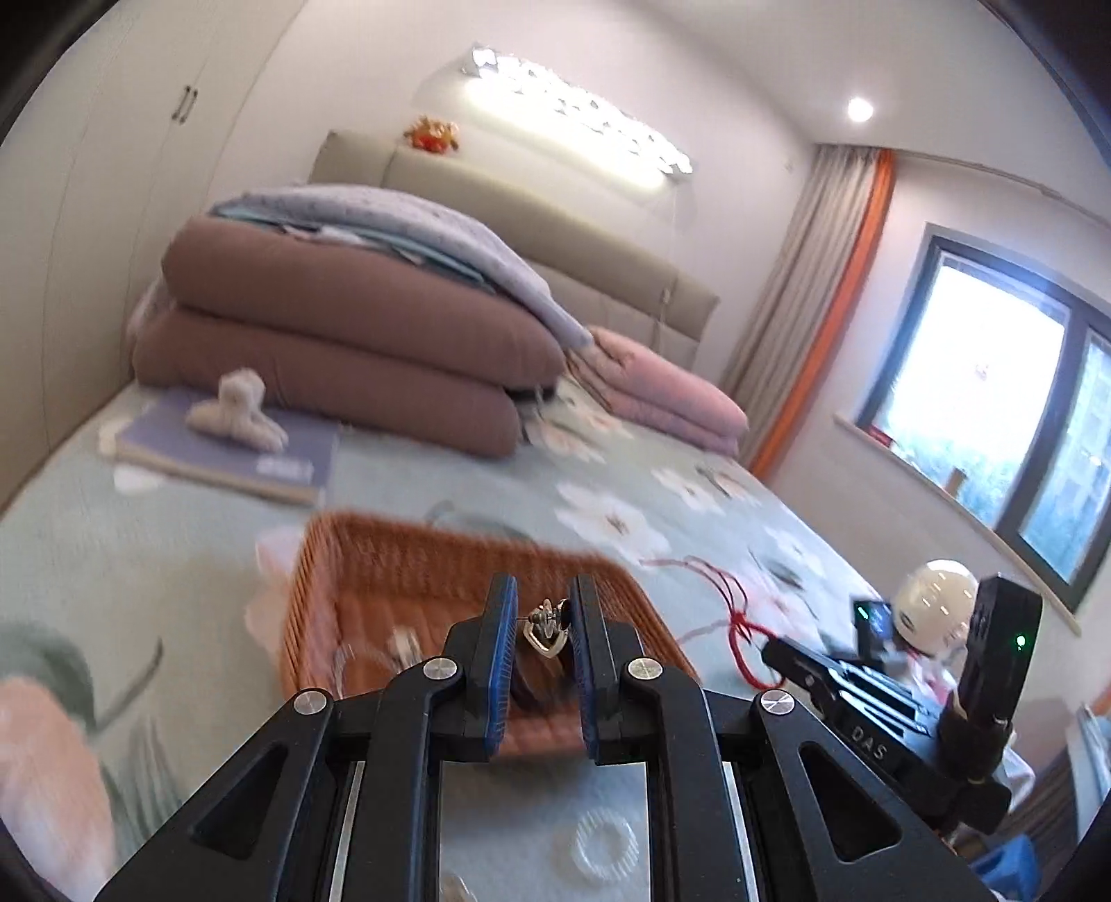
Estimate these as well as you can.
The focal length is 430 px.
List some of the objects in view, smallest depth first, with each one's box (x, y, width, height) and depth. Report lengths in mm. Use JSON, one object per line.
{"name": "brown wicker basket", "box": [280, 513, 416, 242], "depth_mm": 310}
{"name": "white plush toy", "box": [185, 368, 103, 85], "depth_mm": 368}
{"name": "purple book", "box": [116, 389, 222, 116], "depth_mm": 394}
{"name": "brown folded quilt", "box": [162, 216, 403, 173], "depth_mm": 483}
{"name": "brown folded quilt", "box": [133, 307, 387, 150], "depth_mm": 488}
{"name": "orange plush toy", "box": [403, 116, 56, 38], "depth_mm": 1220}
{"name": "pink folded blanket", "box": [573, 327, 174, 112], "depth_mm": 1284}
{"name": "pink folded blanket", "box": [568, 353, 170, 104], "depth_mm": 1321}

